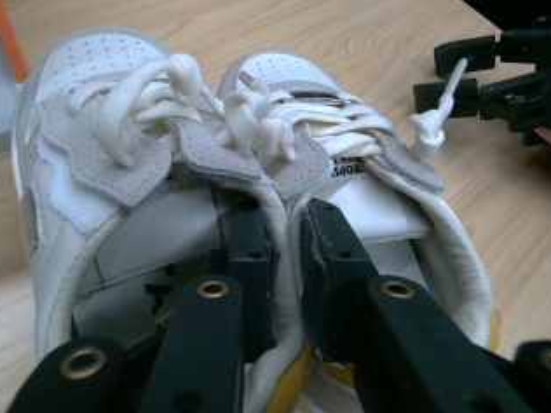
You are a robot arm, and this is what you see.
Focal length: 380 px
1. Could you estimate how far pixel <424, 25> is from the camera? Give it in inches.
13.7
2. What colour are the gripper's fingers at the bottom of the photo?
The gripper's fingers are black.
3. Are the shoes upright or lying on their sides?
The shoes are upright, with their soles down on the surface.
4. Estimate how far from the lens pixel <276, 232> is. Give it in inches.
3.7
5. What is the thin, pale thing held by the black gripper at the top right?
It is the end of a shoelace.
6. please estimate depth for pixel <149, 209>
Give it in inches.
3.5
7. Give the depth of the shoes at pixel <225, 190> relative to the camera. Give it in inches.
3.8
